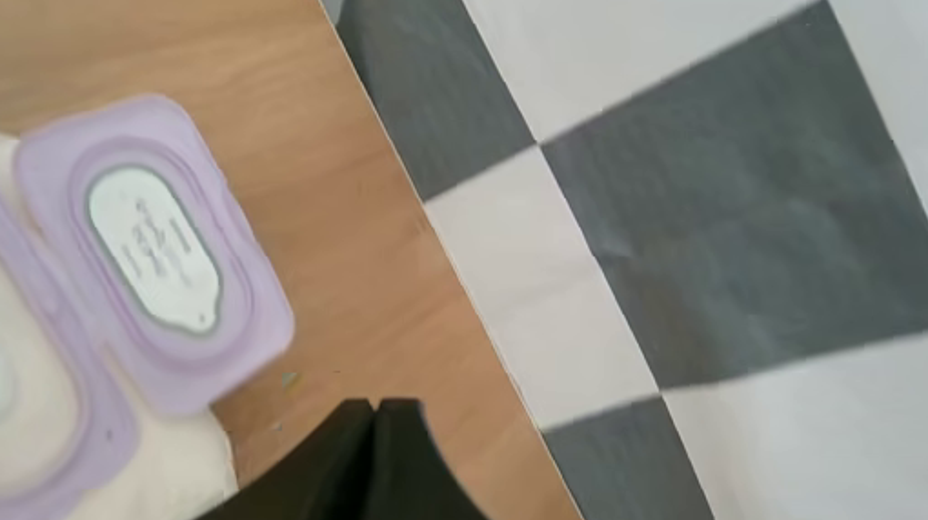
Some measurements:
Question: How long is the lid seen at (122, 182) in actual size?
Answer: approximately 10.9 cm

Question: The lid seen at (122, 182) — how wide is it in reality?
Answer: approximately 6.6 cm

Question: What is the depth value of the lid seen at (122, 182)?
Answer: approximately 24.7 cm

